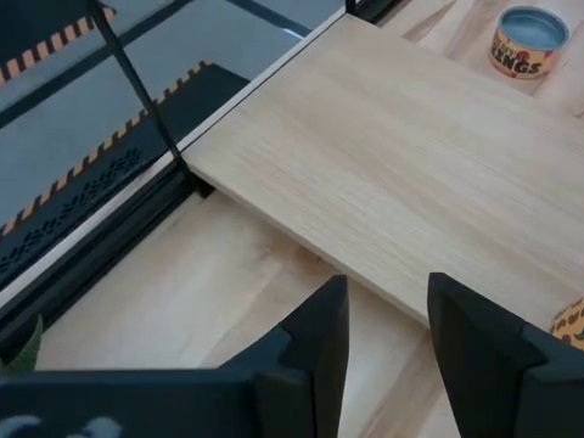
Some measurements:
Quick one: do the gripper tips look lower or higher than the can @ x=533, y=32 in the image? lower
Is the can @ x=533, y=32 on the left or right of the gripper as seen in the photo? right
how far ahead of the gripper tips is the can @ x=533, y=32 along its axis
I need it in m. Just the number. 0.315
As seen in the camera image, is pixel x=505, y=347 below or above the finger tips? below
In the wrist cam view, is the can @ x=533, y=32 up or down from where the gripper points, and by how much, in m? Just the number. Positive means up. 0.099
